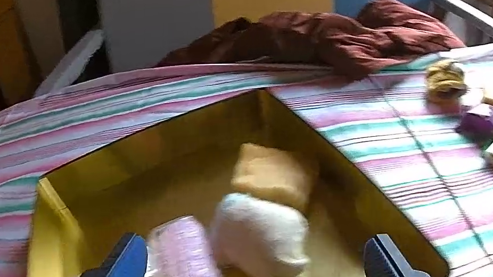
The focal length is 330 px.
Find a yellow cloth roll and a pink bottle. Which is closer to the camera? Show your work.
Yellow cloth roll: pixel (272, 174), depth ≈ 27.9 cm
Pink bottle: pixel (187, 262), depth ≈ 21.8 cm
Depths: 21.8 < 27.9
Closer: pink bottle
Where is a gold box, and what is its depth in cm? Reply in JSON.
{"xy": [349, 178], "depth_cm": 26.4}
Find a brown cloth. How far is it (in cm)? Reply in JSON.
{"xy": [326, 36], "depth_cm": 45.2}
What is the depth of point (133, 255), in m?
0.103
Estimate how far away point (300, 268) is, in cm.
20.8
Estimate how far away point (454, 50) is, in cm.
51.4
